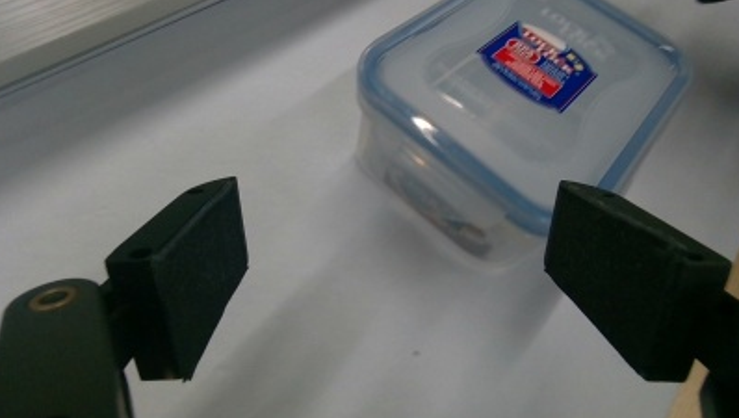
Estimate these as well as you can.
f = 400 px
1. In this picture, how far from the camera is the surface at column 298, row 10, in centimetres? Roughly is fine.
22 cm
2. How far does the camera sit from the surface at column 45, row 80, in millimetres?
171 mm
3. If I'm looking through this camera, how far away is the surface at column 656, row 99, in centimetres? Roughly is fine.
15 cm
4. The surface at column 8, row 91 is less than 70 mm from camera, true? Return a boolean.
false
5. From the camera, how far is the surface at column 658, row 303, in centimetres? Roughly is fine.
6 cm
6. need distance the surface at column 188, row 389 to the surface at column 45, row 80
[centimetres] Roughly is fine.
15 cm
